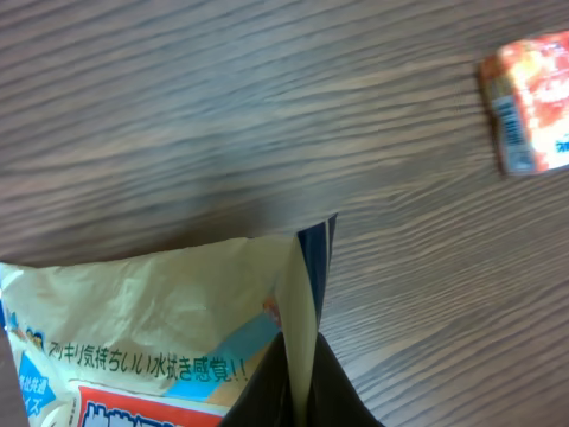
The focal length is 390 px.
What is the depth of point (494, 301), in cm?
25.2
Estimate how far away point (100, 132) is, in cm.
19.9
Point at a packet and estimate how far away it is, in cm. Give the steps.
Pixel: (537, 82)
Edges: (530, 39), (555, 167)
Span in pixels = √((555 − 530)² + (167 − 39)²) = 130 px
Real span ≈ 7.3 cm
Depth = focal length × real span / span in pixels = 390 × 7.3 / 130 = 21.9 cm
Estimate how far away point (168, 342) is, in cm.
19.4
